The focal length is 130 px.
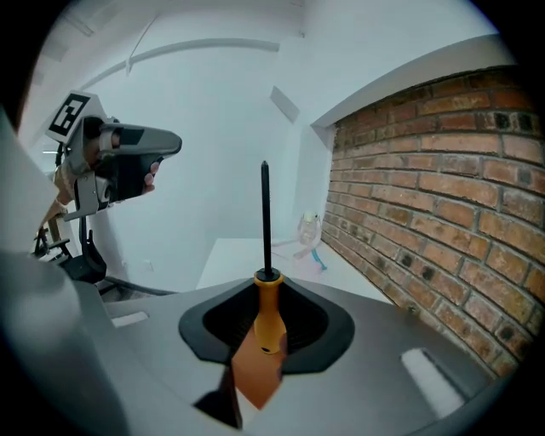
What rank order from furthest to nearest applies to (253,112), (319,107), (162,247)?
1. (162,247)
2. (253,112)
3. (319,107)

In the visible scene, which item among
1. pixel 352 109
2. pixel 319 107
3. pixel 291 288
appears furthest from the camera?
pixel 319 107

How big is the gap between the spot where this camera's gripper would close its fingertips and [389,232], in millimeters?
471

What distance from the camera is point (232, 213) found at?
0.780 metres

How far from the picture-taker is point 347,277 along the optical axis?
0.427 meters

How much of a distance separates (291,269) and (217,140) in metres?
0.787

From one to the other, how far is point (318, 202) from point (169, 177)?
0.930m

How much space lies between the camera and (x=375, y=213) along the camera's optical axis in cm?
40.7

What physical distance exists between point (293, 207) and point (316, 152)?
1.117 feet

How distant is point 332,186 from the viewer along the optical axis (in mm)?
676

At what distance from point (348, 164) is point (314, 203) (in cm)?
28.8

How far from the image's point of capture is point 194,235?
2.524 ft

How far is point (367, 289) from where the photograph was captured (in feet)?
1.167

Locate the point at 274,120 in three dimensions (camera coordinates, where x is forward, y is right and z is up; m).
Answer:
(0.695, 0.022, 0.596)

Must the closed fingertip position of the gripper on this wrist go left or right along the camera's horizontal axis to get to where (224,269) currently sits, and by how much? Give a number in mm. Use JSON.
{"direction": "left", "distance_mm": 165}

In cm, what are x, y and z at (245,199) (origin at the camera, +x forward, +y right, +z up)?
(77.6, -15.7, 9.8)

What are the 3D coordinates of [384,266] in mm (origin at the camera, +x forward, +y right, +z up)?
(343, 396, -180)

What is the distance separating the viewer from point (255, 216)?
812 mm

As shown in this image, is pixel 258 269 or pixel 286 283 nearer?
pixel 286 283

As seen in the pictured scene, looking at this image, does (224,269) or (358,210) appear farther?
(358,210)

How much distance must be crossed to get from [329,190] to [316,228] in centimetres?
24.6

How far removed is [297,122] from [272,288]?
33.14 inches

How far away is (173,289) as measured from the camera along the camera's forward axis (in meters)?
0.837

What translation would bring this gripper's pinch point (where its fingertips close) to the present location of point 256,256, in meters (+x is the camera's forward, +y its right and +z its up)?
(0.436, -0.056, -0.127)

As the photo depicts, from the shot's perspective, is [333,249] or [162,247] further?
[162,247]

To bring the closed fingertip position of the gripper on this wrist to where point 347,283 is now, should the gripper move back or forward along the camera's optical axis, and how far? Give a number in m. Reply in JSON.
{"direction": "forward", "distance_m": 0.284}

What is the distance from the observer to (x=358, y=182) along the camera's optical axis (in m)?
0.492
